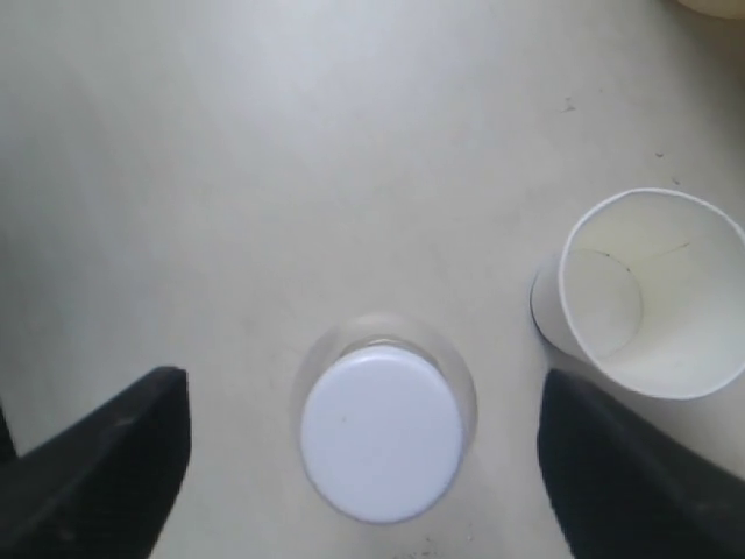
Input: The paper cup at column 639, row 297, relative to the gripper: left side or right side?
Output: right
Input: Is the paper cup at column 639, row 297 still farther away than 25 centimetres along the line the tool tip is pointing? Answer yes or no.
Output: no
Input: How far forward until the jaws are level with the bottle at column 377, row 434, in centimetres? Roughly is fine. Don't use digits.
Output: one centimetre
